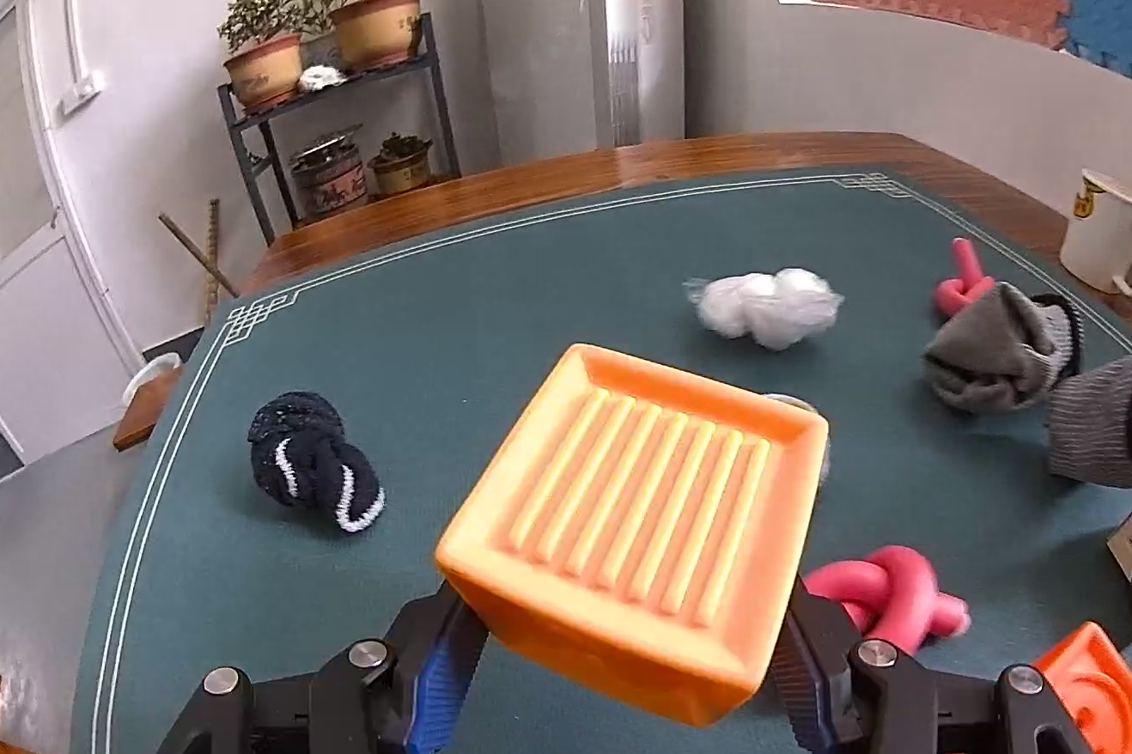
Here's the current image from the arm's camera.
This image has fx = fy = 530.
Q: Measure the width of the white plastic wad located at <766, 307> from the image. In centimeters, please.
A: 4.3 centimeters.
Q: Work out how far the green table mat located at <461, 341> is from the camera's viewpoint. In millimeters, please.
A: 319 millimeters.
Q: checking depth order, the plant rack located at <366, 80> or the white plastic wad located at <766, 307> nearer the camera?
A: The white plastic wad.
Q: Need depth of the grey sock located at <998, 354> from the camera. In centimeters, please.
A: 20.7 centimeters.
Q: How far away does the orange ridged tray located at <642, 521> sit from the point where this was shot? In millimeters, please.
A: 83 millimeters.
